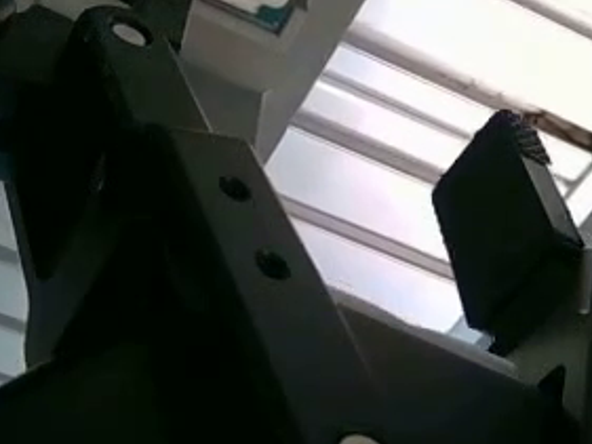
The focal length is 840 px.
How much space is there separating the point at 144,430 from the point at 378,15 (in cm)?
22.8

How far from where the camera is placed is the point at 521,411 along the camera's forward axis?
0.09 meters

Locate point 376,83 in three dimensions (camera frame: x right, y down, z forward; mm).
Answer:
(29, -50, 297)

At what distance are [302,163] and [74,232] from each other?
223mm

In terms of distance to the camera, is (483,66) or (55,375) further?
(483,66)

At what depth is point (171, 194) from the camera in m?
0.09

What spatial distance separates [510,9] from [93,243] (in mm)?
217

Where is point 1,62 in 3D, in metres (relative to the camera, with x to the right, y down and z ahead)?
(-0.036, -0.020, 0.101)

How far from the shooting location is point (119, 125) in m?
0.10

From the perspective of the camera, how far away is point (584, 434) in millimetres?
88

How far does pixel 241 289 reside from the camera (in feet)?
0.25

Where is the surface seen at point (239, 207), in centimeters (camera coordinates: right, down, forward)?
(-0.6, -0.2, 8.5)

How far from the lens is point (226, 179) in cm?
8.9

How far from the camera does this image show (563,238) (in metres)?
0.13

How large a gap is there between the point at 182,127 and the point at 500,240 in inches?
2.60

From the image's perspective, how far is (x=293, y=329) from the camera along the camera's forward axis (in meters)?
0.07

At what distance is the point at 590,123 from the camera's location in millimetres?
305

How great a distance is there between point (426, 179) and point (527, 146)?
7.08 inches
